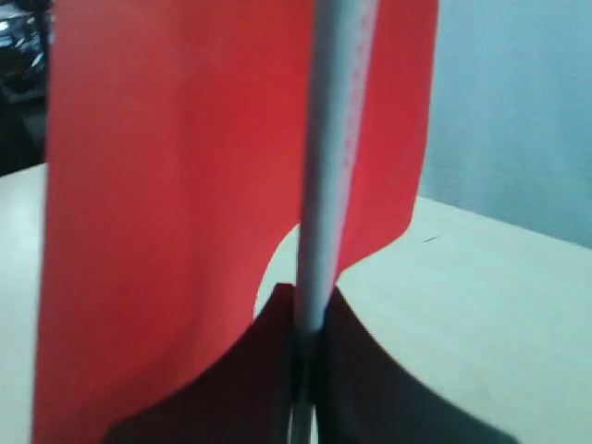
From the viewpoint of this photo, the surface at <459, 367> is 31 cm away.
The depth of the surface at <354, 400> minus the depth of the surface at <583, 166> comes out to -83 cm.
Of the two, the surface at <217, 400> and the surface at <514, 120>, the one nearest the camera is the surface at <217, 400>.
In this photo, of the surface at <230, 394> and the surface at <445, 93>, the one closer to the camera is the surface at <230, 394>.
